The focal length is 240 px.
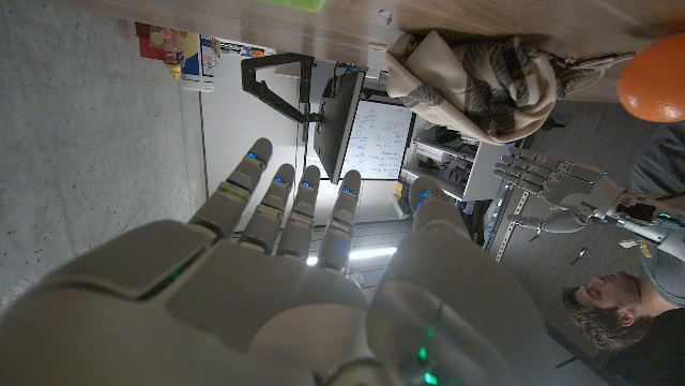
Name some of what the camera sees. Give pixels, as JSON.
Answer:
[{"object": "orange", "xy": [654, 64]}, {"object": "cube", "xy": [297, 4]}]

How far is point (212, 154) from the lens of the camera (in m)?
2.247

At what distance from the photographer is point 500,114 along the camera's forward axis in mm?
358

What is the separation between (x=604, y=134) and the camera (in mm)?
1649

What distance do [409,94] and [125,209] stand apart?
0.859 meters

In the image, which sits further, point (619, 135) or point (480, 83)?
point (619, 135)

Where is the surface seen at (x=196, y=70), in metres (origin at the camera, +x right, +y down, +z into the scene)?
(-0.493, -0.413, 0.826)

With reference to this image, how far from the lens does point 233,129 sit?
2235 millimetres

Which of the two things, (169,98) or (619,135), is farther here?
(619,135)

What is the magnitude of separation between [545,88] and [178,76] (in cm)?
131.0

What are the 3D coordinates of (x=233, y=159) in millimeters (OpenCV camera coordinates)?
(-1020, -358, 2325)

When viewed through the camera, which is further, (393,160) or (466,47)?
(393,160)

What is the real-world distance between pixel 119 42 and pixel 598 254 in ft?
9.342

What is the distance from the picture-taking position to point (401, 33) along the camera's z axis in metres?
0.360

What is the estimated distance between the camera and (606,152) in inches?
64.55

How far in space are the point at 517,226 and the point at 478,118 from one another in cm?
247.9

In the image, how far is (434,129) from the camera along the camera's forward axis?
2.750 m

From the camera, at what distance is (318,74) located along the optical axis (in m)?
1.476
